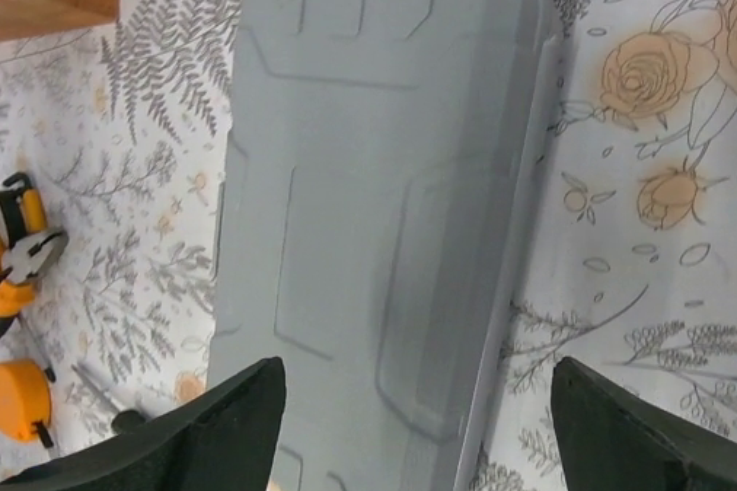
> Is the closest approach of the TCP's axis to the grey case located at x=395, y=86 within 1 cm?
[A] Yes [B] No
B
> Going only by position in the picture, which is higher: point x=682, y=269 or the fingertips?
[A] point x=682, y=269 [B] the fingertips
A
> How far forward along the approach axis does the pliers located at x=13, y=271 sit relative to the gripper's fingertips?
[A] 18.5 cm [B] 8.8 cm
A
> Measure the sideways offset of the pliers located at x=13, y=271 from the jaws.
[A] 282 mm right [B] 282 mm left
B
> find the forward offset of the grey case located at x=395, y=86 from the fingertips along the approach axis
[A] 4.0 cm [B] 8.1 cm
B
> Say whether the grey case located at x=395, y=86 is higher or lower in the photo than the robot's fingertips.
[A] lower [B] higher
B
